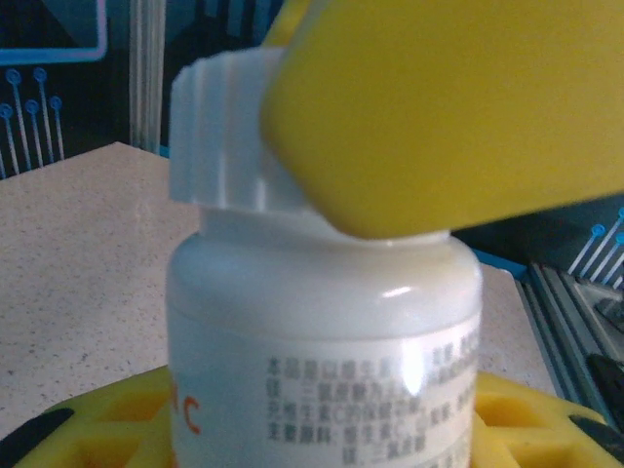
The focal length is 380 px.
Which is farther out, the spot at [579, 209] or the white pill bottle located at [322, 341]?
spot at [579, 209]
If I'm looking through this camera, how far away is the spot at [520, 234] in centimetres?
61.5
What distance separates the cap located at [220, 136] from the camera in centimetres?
4.6
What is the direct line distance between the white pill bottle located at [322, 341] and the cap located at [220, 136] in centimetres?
2.7
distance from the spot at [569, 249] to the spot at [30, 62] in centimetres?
82.0
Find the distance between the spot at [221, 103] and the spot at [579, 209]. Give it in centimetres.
67.7
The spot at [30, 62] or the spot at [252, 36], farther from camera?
spot at [252, 36]
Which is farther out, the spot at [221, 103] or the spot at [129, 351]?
spot at [129, 351]
